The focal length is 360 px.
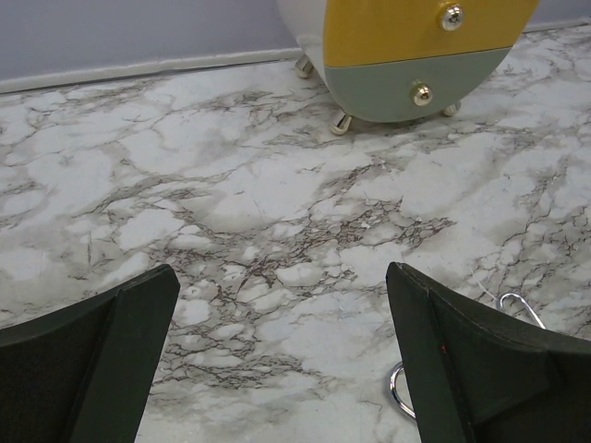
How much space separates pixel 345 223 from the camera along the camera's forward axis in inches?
13.63

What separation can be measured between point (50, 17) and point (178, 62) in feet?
0.491

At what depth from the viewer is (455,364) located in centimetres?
8.7

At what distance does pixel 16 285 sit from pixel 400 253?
32.4 cm

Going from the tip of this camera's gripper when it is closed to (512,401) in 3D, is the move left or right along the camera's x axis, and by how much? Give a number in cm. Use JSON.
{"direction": "right", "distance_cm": 4.6}

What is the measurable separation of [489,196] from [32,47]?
56.8 cm

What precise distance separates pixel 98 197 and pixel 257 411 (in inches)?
9.77

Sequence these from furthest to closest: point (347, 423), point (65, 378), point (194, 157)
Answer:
point (194, 157) → point (347, 423) → point (65, 378)

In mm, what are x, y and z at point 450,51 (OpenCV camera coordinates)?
(152, -176, 359)

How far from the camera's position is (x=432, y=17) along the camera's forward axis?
324 millimetres

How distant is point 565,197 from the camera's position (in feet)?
1.263

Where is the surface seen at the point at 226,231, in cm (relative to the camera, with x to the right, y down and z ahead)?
(-6.6, 0.4, 33.3)

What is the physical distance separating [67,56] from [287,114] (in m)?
0.297

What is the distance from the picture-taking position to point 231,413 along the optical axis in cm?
24.3

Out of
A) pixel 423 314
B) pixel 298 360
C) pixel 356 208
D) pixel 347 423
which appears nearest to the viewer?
pixel 423 314

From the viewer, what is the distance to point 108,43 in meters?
0.467

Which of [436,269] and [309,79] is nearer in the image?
[436,269]

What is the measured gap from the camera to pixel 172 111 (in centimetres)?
43.6

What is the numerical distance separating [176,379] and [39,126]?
13.36 inches

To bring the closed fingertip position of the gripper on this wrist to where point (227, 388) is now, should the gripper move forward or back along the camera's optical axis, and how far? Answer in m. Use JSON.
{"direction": "forward", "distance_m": 0.103}

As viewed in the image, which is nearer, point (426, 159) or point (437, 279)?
point (437, 279)

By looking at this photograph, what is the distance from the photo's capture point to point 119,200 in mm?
347

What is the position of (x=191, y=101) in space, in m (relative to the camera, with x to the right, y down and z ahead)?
(-0.133, -0.155, 0.448)

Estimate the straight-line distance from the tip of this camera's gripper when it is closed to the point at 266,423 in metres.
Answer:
0.146

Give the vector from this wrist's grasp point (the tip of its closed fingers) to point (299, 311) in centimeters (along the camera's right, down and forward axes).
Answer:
(0.8, 5.0, 14.1)

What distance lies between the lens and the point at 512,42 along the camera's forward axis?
14.97 inches

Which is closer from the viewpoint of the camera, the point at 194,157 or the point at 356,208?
the point at 356,208
